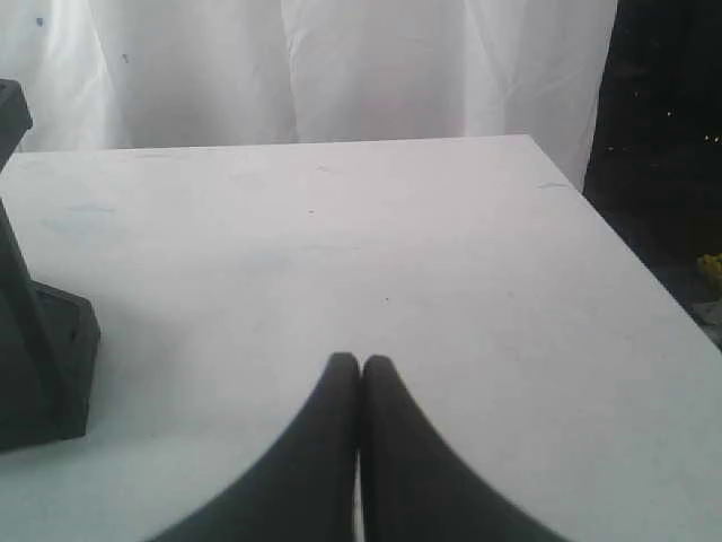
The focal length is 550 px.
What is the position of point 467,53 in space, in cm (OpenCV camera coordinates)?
(14.2, -25.4, 73.6)

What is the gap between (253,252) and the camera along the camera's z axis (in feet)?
1.655

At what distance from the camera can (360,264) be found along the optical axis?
0.481m

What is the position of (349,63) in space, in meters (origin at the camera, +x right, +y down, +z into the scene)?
(-0.013, -0.236, 0.721)

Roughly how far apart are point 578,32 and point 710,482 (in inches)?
23.74

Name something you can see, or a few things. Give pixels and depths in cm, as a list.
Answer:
- table (395, 226): 53.1 cm

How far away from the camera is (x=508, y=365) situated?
38.4 centimetres

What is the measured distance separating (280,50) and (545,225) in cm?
40.0

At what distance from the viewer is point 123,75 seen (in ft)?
2.271

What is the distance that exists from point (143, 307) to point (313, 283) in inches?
5.33

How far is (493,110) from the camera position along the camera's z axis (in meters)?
0.770

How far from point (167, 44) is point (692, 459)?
66.7 centimetres

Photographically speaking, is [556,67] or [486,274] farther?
[556,67]

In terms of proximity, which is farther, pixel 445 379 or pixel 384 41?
pixel 384 41

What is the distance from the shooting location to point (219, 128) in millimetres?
739

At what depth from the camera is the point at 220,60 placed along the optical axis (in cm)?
70.1

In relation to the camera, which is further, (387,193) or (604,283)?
(387,193)

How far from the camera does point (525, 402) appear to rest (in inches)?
14.04
